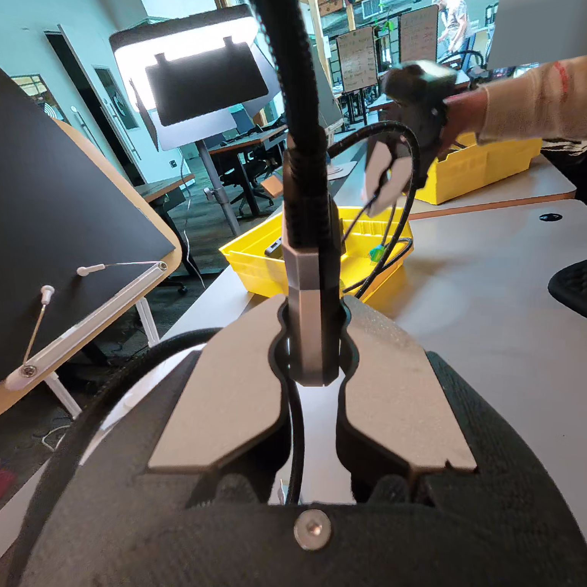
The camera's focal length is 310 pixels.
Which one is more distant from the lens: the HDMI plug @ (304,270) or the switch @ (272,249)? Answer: the switch
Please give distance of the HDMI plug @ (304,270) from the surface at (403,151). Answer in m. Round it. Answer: around 0.39 m
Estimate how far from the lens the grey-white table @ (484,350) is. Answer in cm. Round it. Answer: around 35 cm
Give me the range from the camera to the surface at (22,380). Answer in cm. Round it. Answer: around 30 cm
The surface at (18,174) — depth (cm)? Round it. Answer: around 37 cm
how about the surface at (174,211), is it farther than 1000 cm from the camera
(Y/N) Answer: N
